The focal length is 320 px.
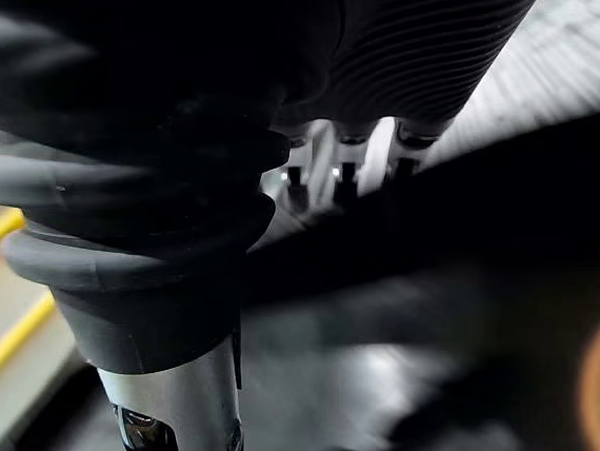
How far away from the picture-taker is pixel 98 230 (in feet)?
0.203

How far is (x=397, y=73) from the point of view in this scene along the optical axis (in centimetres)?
8.7

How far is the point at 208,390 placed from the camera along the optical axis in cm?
9.1

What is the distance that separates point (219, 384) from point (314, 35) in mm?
94

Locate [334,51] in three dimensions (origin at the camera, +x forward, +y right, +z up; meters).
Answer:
(0.076, 0.008, 0.040)

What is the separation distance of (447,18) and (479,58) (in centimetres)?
1.8

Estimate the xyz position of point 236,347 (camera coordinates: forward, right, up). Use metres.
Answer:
(0.100, -0.020, -0.039)

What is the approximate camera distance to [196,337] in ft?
0.268

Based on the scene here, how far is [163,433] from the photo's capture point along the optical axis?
91 millimetres

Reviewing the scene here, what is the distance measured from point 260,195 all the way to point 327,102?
3.8cm

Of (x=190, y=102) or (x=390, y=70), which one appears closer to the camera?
(x=190, y=102)

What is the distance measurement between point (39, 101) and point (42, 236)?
0.095ft

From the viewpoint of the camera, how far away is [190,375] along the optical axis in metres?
0.086

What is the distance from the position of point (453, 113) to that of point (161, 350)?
0.111 m

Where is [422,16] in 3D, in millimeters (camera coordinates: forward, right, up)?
(73, 27, 45)

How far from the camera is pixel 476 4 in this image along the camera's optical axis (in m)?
0.071

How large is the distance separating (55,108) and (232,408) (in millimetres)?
96

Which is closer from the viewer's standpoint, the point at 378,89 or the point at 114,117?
the point at 114,117

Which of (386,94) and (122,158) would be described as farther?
(386,94)

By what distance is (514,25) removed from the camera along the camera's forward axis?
80 mm

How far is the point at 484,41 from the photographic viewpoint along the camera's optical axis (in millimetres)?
79
